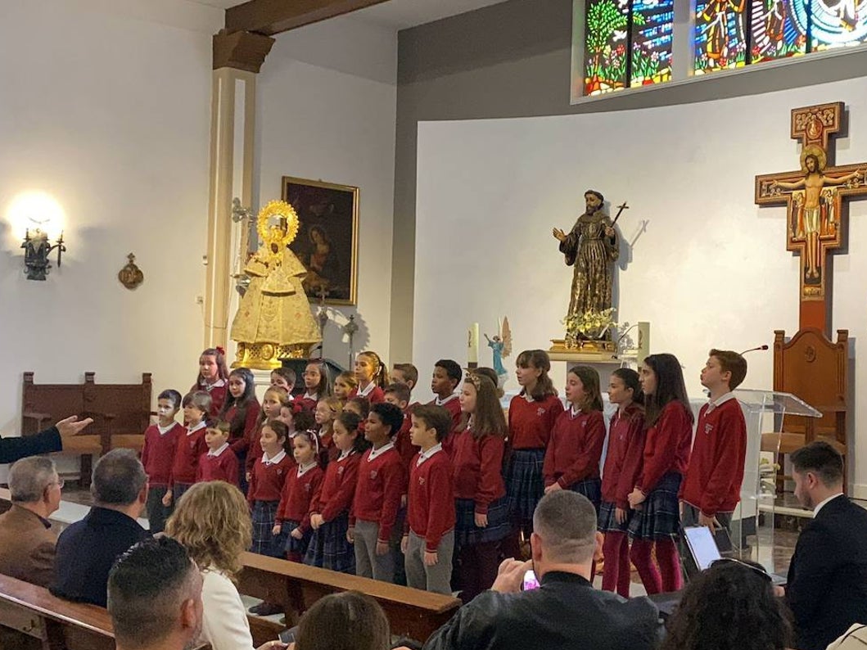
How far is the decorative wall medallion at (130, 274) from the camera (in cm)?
1068.8
